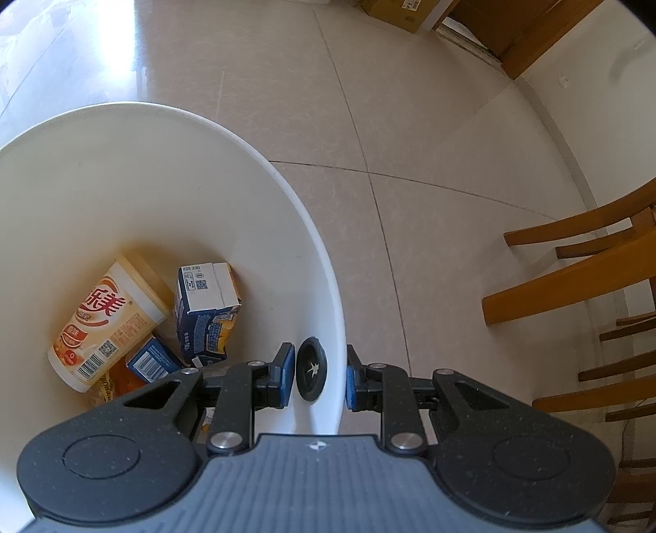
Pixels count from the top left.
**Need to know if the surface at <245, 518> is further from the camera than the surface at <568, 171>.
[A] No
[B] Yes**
[A] No

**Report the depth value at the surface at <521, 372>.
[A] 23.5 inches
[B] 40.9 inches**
[A] 23.5 inches

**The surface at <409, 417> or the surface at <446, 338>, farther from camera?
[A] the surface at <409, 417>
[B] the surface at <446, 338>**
[B] the surface at <446, 338>

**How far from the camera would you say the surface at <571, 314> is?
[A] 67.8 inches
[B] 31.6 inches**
[B] 31.6 inches

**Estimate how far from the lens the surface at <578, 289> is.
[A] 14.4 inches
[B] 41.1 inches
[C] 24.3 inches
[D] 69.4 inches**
[A] 14.4 inches

